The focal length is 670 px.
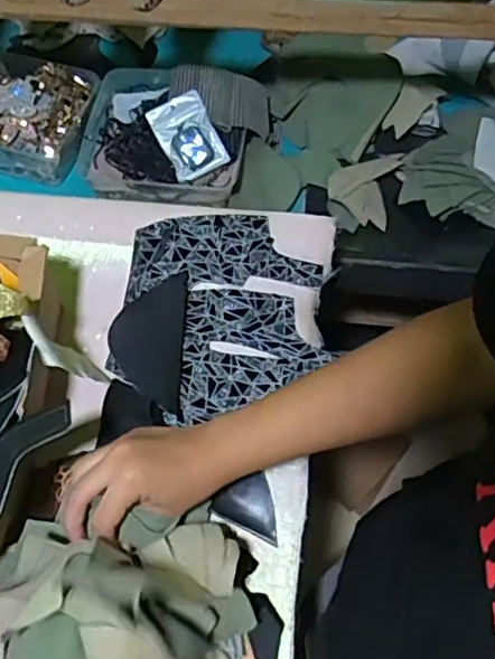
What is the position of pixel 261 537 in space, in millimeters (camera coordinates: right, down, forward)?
(11, 166, 548)

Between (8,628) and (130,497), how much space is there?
0.108m

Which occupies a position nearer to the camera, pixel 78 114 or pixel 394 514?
pixel 394 514

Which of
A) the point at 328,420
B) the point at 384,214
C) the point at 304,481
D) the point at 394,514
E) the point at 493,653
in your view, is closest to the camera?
the point at 493,653

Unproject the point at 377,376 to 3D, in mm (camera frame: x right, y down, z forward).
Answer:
(84, 30, 443)

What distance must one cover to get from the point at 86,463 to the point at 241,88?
0.567 metres

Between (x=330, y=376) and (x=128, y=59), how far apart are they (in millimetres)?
707

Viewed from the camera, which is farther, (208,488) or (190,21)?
(190,21)

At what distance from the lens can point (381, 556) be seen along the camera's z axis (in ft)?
1.117

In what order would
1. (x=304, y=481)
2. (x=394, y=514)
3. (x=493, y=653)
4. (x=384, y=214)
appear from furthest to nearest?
(x=384, y=214) → (x=304, y=481) → (x=394, y=514) → (x=493, y=653)

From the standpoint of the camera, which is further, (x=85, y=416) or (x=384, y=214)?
(x=384, y=214)

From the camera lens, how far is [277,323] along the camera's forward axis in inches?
24.68

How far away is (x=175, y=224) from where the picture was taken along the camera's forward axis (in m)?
0.650

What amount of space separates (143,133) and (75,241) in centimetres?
20.8

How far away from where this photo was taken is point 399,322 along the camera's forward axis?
1227mm

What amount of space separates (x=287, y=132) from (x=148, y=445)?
549 millimetres

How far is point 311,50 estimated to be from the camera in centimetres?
87.1

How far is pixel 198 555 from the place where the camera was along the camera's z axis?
49.0 cm

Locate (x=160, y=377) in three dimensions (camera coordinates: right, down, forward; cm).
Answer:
(-7.8, 4.3, 60.0)

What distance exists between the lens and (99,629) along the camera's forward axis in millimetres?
436

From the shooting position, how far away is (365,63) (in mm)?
851

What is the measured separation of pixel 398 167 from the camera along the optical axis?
83.6cm

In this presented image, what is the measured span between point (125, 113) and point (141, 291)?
337 mm
